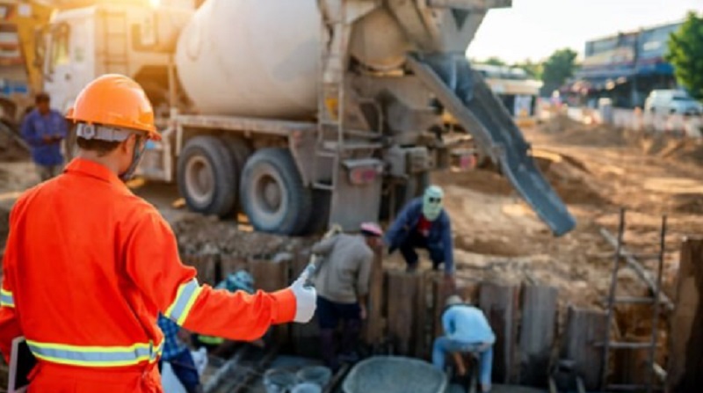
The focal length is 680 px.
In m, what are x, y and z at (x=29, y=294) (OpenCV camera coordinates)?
(-1.03, 0.32, 2.18)

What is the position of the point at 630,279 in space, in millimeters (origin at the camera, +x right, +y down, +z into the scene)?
(3062, 907, 7449)

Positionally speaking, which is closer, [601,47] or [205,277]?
[205,277]

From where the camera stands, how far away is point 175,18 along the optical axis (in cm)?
938

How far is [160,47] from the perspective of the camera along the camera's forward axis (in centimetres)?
932

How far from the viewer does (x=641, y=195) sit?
13453mm

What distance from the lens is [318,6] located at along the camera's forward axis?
6.96 m

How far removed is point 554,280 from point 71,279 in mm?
6371

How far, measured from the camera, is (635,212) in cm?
1169

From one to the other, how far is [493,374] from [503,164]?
2367mm

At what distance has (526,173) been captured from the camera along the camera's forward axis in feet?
22.7

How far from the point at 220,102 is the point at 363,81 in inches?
84.0

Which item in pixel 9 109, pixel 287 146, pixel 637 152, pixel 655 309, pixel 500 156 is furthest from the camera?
pixel 637 152

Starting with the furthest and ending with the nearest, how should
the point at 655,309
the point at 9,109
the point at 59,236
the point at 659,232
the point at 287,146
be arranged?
the point at 9,109, the point at 659,232, the point at 287,146, the point at 655,309, the point at 59,236

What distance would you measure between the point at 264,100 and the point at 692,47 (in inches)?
866

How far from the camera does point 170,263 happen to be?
204cm

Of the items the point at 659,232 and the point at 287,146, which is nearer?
the point at 287,146

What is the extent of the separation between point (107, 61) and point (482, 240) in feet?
19.2

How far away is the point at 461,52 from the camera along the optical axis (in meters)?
7.23

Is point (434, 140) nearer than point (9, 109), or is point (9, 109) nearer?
point (434, 140)

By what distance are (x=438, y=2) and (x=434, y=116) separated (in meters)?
1.88

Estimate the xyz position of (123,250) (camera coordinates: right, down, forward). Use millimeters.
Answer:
(-693, 163, 2062)

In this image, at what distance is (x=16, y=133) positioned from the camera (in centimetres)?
1481
